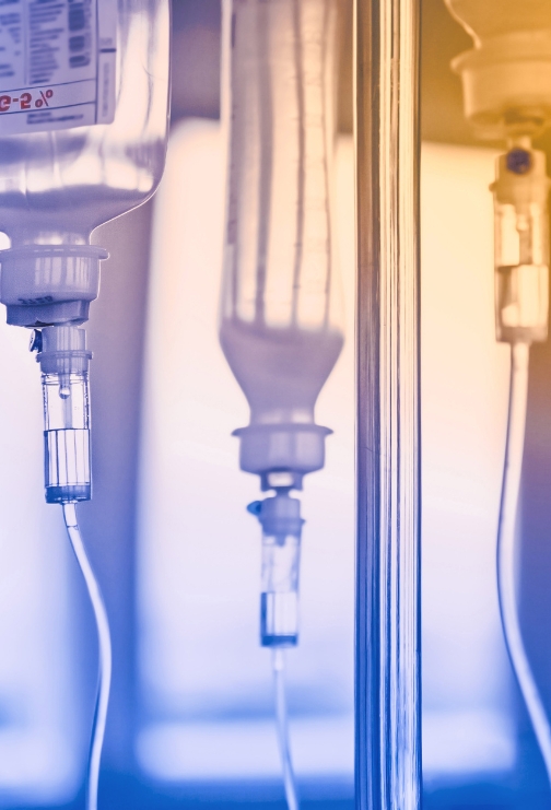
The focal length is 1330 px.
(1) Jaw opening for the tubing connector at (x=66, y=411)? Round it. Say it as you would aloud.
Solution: two centimetres
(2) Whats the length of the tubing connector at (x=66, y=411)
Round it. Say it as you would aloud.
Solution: eight centimetres
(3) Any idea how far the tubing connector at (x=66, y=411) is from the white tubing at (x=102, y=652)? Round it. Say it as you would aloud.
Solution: twelve centimetres
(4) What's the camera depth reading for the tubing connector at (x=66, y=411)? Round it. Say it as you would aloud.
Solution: sixty-two centimetres
